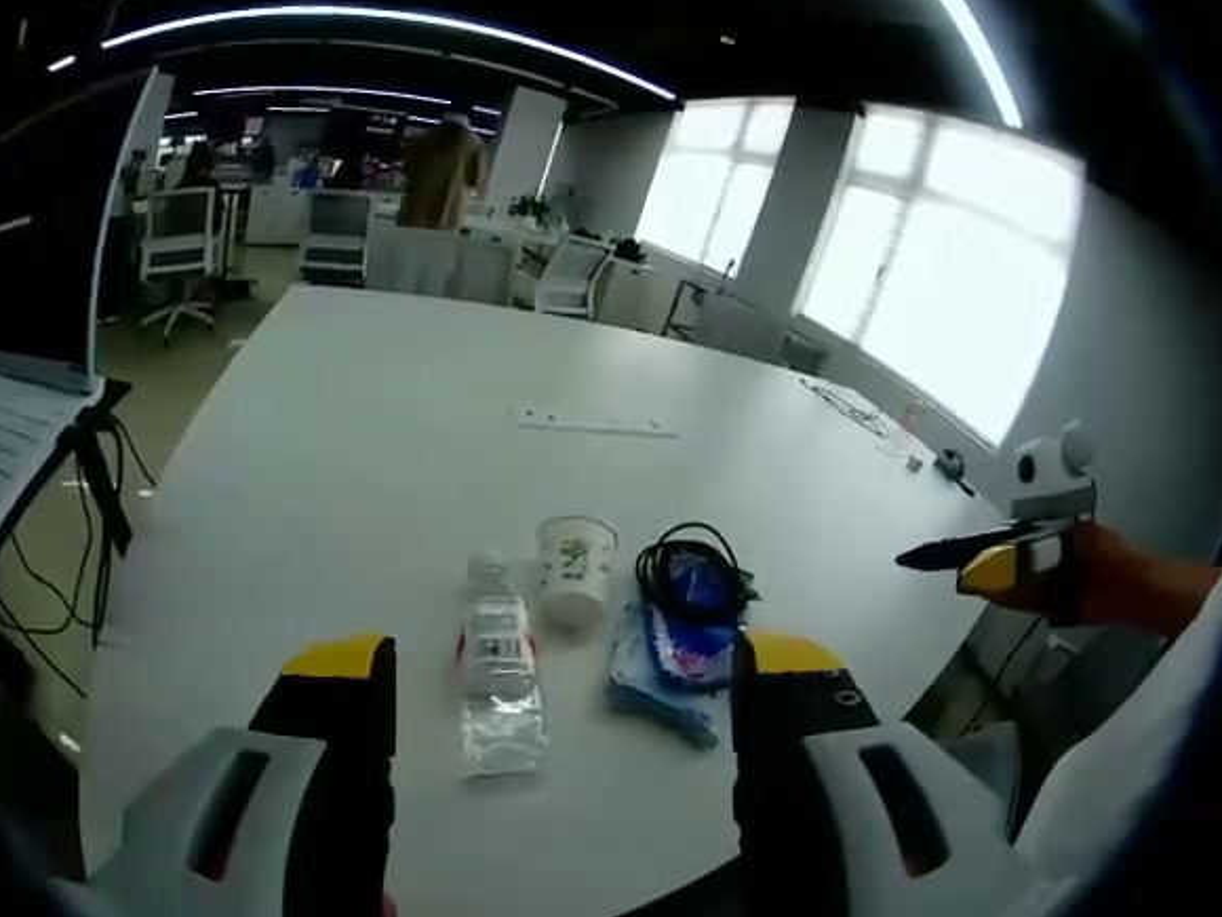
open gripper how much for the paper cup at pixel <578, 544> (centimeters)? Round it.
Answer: The paper cup at pixel <578, 544> measures 6 cm across.
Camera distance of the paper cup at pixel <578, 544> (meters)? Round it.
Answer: The range from the camera to the paper cup at pixel <578, 544> is 0.36 m.
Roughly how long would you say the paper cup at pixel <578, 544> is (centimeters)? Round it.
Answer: The true length of the paper cup at pixel <578, 544>, not its pixel size, is 10 cm.
